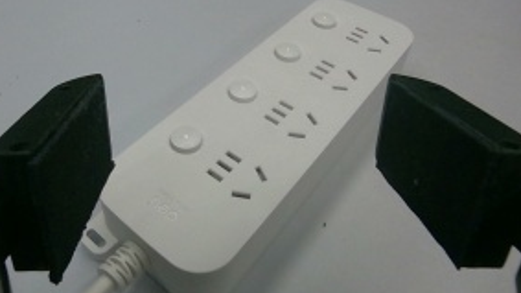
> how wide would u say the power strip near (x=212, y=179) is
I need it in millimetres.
72 millimetres.
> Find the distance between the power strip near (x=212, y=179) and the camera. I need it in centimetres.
16.7 centimetres.
